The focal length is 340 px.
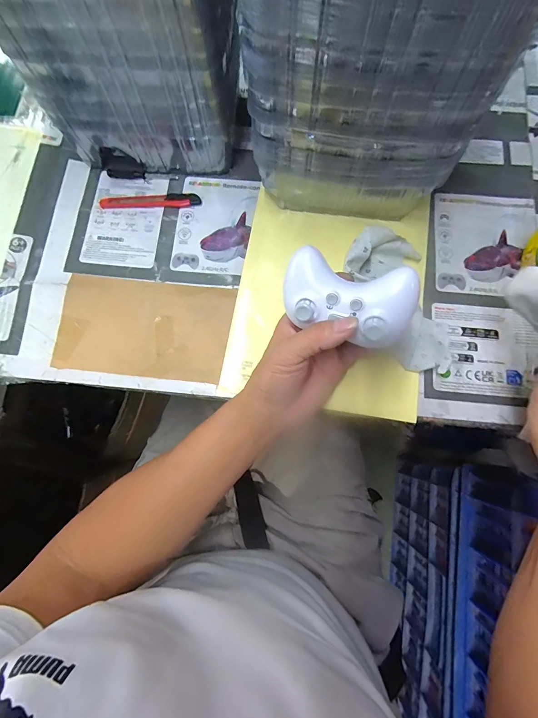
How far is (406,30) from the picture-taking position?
21.4 cm

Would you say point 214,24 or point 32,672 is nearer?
point 32,672

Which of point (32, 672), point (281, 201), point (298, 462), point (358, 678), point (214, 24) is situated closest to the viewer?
point (32, 672)

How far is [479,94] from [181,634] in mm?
446

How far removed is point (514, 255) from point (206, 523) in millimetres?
534

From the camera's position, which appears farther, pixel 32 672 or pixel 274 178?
pixel 274 178

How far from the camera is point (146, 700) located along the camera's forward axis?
0.583ft

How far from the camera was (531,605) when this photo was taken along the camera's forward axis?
264 mm

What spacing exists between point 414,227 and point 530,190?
0.15 metres

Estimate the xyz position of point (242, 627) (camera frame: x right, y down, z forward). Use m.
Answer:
(-0.019, 0.196, 0.246)

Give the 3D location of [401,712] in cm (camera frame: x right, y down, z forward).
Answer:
(31.0, 82.5, 78.5)

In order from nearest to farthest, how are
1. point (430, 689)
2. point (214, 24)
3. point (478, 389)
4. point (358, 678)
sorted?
point (358, 678) < point (214, 24) < point (478, 389) < point (430, 689)

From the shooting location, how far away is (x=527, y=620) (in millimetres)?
264

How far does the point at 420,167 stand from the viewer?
1.030 feet

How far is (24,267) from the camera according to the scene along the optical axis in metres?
0.39

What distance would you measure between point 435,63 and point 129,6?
0.23 meters

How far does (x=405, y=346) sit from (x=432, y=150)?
17.9 centimetres

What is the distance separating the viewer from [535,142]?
423mm

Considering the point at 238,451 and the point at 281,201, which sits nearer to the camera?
the point at 238,451

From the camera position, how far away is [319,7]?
21.1cm

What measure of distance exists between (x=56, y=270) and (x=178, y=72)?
0.811 feet

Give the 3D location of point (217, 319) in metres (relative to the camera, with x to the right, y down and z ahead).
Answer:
(-0.058, -0.044, 0.380)

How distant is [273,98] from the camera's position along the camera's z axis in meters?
0.28
